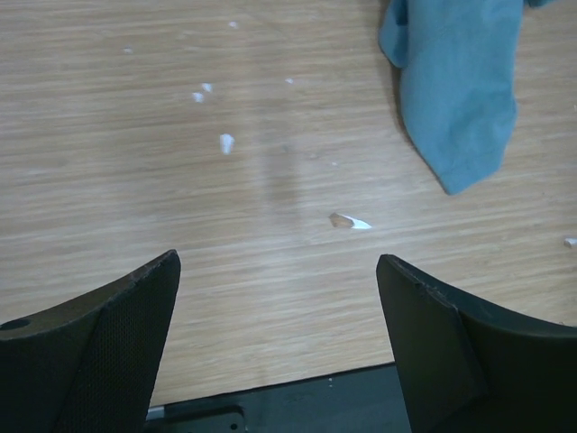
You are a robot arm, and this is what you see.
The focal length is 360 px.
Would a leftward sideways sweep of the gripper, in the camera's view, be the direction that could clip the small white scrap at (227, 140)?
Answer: yes
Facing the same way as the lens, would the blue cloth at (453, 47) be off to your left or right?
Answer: right
